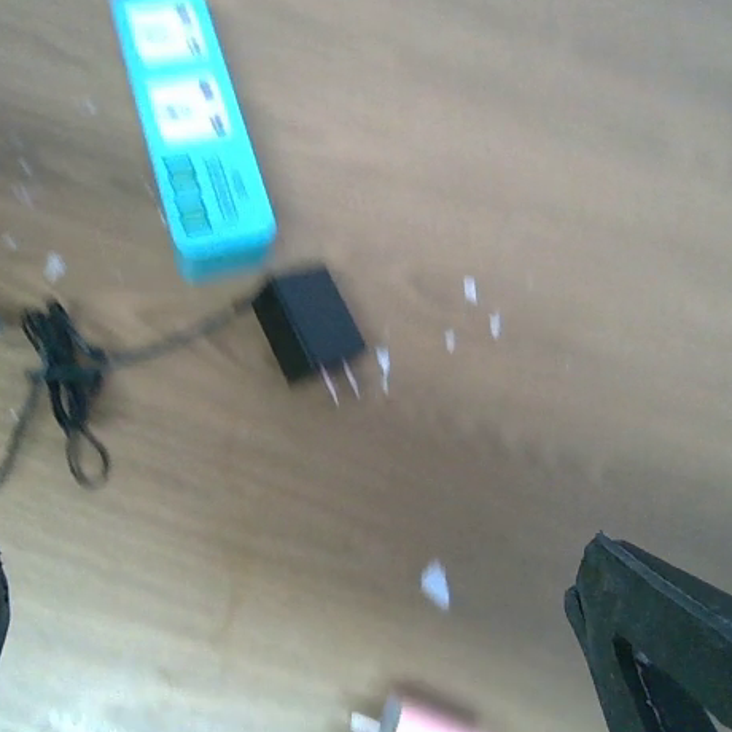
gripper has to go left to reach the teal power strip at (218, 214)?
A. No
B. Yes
B.
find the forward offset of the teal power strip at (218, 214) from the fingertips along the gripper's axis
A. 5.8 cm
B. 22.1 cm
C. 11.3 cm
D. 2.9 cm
B.
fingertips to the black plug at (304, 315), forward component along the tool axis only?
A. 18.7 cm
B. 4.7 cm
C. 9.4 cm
A.
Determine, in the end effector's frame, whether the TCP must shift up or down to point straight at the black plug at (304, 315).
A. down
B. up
A.
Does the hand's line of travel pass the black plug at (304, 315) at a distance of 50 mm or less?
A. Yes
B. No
A.
